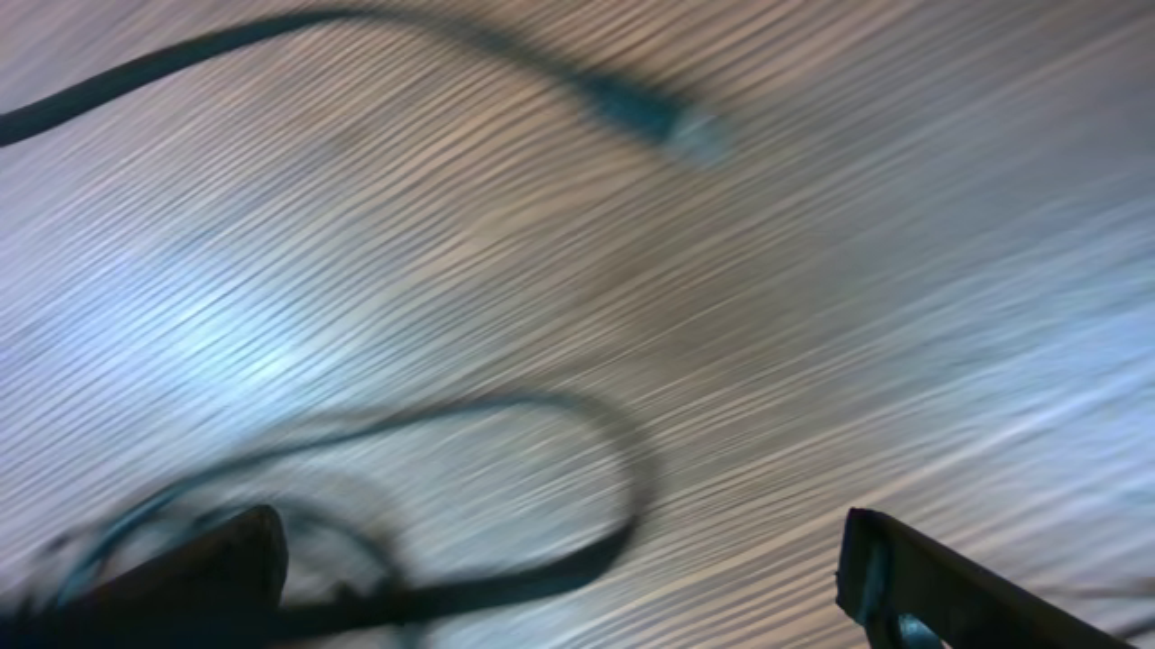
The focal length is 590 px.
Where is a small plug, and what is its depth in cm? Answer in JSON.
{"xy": [646, 110], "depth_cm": 16.3}
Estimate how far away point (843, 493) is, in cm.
18.2
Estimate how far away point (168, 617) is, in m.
0.07
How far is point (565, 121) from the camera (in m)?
0.17
